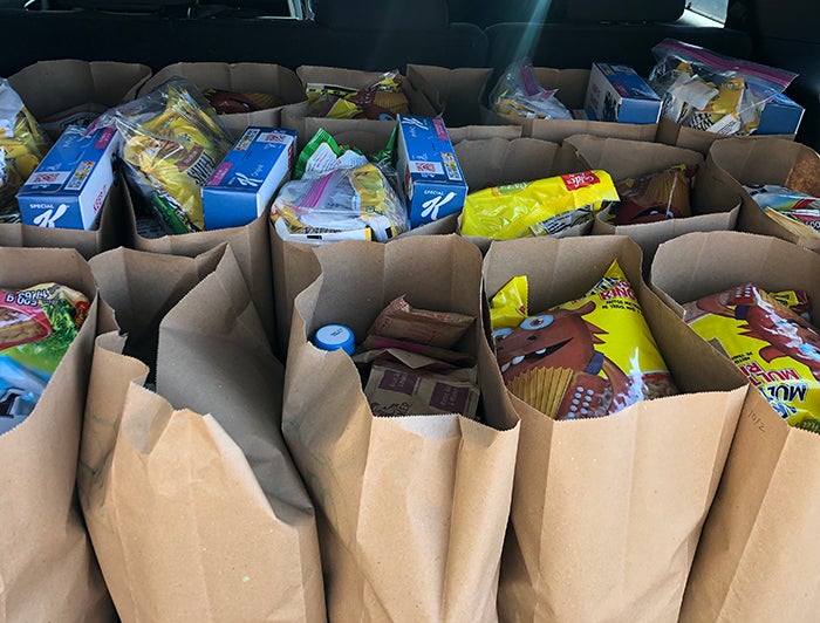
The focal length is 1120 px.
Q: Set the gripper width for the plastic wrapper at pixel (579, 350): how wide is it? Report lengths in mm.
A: 164
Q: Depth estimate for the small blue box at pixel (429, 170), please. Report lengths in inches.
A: 49
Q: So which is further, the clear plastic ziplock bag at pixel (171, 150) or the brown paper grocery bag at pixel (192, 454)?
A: clear plastic ziplock bag
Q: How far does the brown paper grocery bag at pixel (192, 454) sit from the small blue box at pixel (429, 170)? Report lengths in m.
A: 0.45
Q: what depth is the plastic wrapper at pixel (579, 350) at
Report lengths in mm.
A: 1116
